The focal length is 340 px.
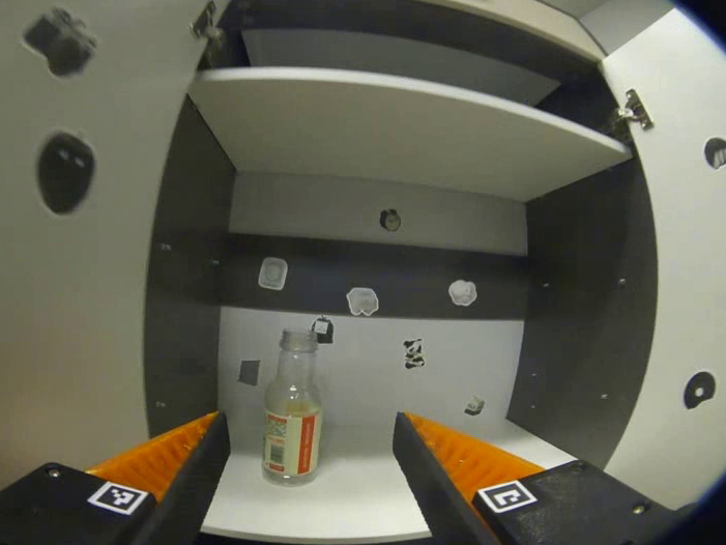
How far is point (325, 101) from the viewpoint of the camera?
0.887 feet

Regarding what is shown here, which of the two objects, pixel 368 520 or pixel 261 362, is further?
pixel 261 362

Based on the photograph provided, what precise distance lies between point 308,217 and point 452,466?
0.410 m

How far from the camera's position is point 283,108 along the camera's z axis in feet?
0.918

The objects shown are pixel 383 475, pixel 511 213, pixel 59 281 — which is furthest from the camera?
pixel 511 213

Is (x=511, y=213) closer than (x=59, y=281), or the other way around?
(x=59, y=281)

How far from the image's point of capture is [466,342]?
478 millimetres

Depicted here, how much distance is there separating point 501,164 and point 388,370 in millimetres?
356

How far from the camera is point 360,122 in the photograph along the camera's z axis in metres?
0.312

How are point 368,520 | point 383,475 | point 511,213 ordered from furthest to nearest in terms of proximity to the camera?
point 511,213
point 383,475
point 368,520

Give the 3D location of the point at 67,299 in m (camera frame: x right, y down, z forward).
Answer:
(-0.134, 0.015, 0.107)

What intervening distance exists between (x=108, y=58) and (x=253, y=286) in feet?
1.217

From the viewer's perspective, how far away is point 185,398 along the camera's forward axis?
278 millimetres

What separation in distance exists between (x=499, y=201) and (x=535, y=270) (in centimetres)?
14.2

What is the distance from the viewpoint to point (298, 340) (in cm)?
32.6

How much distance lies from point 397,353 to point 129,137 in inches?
16.84

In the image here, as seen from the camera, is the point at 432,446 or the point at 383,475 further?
the point at 383,475

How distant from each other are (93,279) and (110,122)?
0.096 meters

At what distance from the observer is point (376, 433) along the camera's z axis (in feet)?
1.448

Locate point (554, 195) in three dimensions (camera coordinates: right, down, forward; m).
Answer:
(0.306, -0.134, 0.446)

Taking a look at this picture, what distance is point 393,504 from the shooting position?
10.17 inches

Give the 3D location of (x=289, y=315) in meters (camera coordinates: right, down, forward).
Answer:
(-0.099, 0.067, 0.437)

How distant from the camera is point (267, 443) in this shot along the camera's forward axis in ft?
0.952
